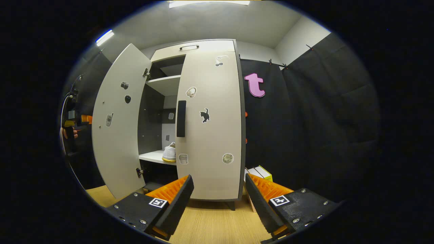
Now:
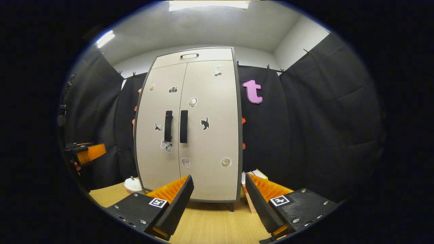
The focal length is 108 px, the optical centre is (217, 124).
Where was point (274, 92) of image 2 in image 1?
[277, 86]
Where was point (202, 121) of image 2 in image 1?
[201, 113]
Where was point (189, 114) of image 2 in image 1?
[187, 104]
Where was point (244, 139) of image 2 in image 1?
[247, 133]
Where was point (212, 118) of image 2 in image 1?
[212, 110]
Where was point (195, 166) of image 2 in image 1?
[194, 162]
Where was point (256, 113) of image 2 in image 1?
[258, 107]
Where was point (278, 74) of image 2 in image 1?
[281, 68]
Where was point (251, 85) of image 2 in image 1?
[253, 79]
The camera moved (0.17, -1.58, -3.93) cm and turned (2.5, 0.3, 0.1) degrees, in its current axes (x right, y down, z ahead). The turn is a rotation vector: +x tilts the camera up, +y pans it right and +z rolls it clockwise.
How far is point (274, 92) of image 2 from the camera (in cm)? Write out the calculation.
Same point in image 1: (277, 86)
Lens distortion: too large to triangulate
Depth: about 99.2 cm
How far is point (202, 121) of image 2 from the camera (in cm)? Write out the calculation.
Same point in image 1: (201, 113)
Lens distortion: small
Without the rotation = (201, 113) rotated by (-2.5, -0.3, -0.1) degrees = (200, 118)
Disparity in y = 118 - 121 = -3 px, too small to triangulate
Depth: about 45.0 cm
